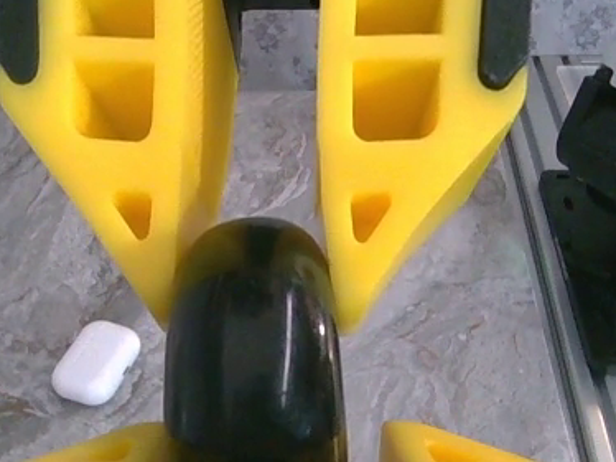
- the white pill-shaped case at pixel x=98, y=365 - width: 4.4 cm
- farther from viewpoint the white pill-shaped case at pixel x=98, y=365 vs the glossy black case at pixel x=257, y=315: the white pill-shaped case
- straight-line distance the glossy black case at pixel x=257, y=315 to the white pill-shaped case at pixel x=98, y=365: 38.2 cm
